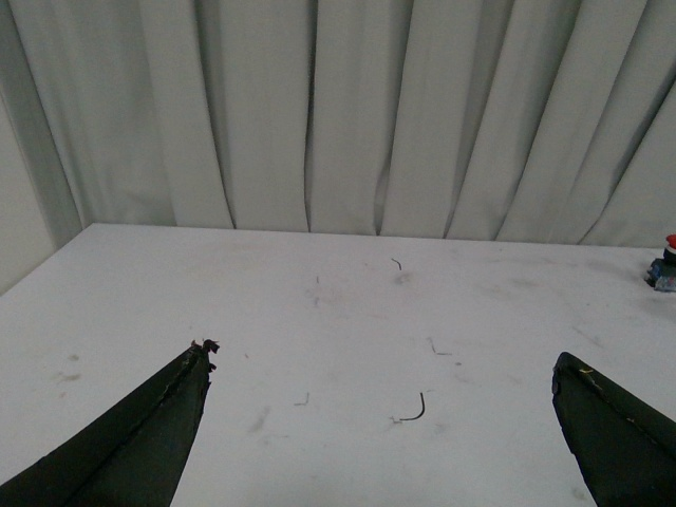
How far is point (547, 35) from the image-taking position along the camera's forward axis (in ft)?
1.687

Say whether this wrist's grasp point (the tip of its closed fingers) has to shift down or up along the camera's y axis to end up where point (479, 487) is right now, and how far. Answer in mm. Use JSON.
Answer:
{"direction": "down", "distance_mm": 163}

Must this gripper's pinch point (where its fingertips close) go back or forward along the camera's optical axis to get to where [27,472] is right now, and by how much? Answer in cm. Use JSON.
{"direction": "back", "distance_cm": 4.0}

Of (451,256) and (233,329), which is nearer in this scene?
(233,329)

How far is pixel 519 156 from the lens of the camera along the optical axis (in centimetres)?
60.9

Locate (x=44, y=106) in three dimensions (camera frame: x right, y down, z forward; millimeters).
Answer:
(-409, -214, 581)

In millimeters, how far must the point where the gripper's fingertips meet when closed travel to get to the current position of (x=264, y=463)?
296

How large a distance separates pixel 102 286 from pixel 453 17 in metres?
0.557

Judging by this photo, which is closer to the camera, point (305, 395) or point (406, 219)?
point (305, 395)

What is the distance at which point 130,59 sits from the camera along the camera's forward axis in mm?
548

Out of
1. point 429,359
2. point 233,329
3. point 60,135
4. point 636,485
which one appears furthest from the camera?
point 60,135

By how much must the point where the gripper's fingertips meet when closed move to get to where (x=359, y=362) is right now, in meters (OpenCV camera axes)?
(0.014, 0.090, 0.351)

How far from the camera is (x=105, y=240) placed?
0.663 metres

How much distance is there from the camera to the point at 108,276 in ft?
1.903

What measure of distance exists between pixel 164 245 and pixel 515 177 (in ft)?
1.795

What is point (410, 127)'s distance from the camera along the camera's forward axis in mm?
577

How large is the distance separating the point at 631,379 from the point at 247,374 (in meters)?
0.408

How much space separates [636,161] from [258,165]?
54.6 centimetres

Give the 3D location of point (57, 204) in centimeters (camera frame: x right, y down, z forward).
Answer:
(-42.5, -8.3, 63.1)

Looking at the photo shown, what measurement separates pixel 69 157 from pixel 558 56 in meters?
0.701

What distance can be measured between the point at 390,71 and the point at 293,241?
28.9cm

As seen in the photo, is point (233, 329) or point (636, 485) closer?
point (636, 485)

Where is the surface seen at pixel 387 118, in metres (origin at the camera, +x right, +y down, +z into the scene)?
(0.067, -0.194, 0.579)

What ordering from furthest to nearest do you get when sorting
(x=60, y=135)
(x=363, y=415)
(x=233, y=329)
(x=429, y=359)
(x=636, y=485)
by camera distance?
1. (x=60, y=135)
2. (x=233, y=329)
3. (x=429, y=359)
4. (x=363, y=415)
5. (x=636, y=485)

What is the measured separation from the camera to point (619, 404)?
0.080 metres

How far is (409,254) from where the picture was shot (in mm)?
657

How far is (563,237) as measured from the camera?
69.0 cm
